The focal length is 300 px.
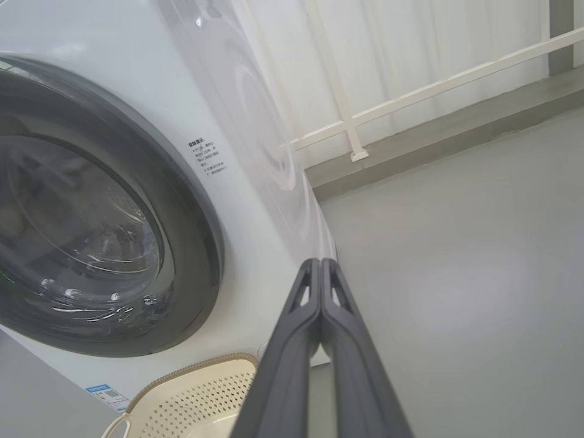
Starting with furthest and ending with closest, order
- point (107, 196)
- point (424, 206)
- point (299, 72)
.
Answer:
point (299, 72) > point (424, 206) > point (107, 196)

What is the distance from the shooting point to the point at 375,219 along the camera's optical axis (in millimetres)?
1007

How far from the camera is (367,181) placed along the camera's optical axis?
122.7 cm

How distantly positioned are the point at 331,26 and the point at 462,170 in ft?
2.372

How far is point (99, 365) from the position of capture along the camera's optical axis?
611 mm

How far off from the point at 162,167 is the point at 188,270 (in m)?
0.157

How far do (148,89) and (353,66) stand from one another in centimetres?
106.0

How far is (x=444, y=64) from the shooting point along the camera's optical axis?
118.6cm

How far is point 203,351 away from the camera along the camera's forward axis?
1.882 ft

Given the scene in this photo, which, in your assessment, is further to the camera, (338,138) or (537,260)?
(338,138)

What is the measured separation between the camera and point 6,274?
0.505 metres

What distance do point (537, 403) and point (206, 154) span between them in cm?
59.0

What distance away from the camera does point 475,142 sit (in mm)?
1131

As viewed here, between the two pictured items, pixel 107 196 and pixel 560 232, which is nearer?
pixel 107 196

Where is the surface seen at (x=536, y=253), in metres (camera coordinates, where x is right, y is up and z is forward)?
(0.539, -0.076, 0.618)

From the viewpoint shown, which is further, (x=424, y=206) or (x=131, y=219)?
(x=424, y=206)

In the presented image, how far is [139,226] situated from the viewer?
47.2cm

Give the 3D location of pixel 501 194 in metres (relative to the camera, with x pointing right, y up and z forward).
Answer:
(0.612, 0.074, 0.842)

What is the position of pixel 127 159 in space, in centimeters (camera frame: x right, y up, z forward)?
(-19.4, 7.0, 36.8)

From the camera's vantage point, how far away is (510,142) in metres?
1.062

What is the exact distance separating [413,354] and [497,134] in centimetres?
97.8

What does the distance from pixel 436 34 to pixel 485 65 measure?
0.732ft

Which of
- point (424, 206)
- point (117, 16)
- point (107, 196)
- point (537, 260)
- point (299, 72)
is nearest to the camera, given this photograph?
point (117, 16)
